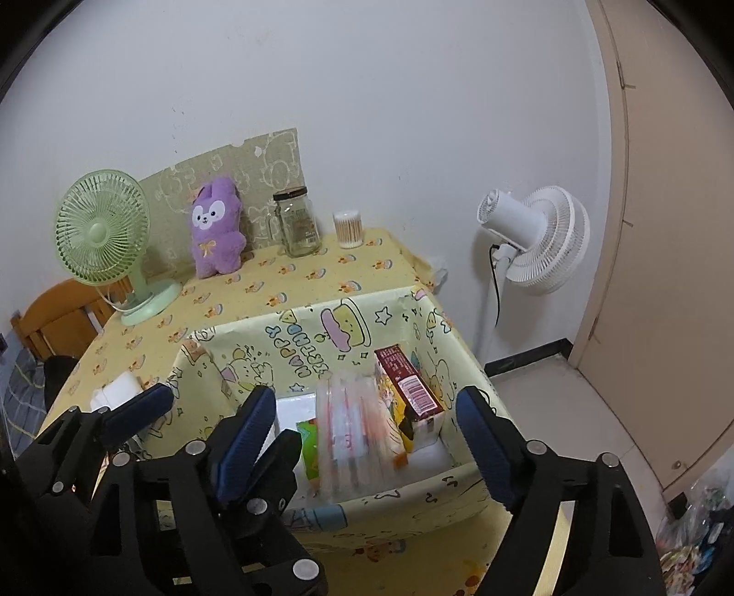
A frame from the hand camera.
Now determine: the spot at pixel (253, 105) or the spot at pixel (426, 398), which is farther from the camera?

The spot at pixel (253, 105).

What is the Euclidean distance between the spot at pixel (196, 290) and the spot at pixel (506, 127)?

Approximately 873 millimeters.

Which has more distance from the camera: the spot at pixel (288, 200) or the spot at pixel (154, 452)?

The spot at pixel (288, 200).

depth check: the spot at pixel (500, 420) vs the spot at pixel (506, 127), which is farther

The spot at pixel (506, 127).

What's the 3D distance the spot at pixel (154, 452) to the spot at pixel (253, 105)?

Approximately 669 millimeters.

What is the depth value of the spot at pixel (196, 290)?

Approximately 520 millimeters.

